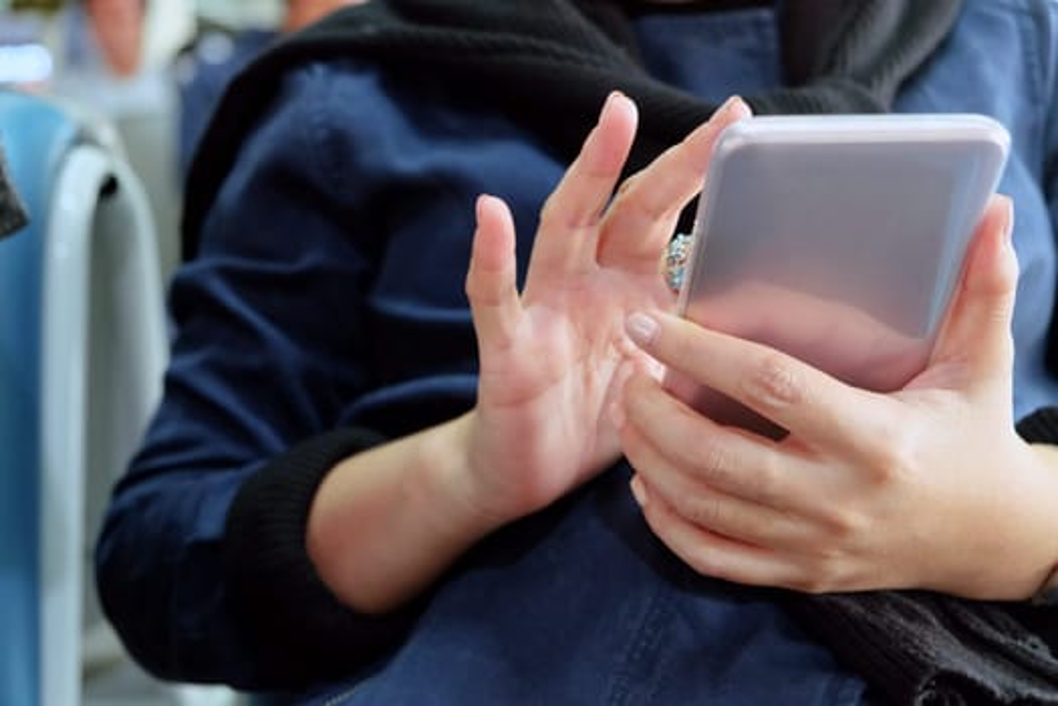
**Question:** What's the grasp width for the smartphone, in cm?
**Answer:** 8.5 cm

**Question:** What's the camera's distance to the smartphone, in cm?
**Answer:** 54.3 cm

